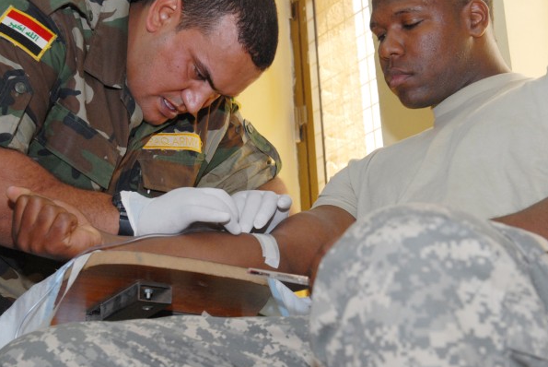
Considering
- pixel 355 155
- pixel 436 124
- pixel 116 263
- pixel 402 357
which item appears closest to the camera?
pixel 402 357

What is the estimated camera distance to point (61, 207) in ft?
4.45

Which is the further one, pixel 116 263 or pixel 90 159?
pixel 90 159

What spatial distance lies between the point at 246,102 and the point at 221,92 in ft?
4.88

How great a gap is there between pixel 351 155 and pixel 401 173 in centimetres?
163

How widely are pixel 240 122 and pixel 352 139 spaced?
1050mm

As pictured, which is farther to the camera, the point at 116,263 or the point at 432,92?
the point at 432,92

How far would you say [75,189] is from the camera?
5.37 feet

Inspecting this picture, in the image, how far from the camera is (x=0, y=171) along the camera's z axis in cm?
157

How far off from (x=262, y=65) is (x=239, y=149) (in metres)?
0.29

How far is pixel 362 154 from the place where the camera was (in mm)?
3116

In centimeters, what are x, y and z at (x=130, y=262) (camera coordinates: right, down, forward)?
(-19, 10, 103)

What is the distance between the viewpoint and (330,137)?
3.29 m

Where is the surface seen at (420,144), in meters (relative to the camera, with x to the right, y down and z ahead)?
(0.29, -0.08, 1.60)

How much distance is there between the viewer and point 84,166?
5.93 ft

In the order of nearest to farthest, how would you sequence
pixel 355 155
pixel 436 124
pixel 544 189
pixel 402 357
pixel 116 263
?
1. pixel 402 357
2. pixel 116 263
3. pixel 544 189
4. pixel 436 124
5. pixel 355 155

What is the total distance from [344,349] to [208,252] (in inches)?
34.3

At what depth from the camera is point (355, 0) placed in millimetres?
3237

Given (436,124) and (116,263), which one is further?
(436,124)

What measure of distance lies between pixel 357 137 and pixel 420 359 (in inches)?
105

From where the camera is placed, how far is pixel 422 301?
0.53 m

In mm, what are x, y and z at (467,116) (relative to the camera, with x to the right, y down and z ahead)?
(369, -127, 1528)

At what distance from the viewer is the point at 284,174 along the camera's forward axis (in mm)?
3311
